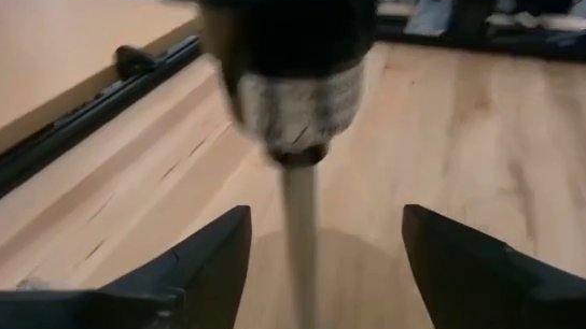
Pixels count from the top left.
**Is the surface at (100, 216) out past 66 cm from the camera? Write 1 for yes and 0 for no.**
0

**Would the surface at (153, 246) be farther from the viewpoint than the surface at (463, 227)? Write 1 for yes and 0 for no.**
1

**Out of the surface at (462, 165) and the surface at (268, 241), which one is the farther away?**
the surface at (462, 165)

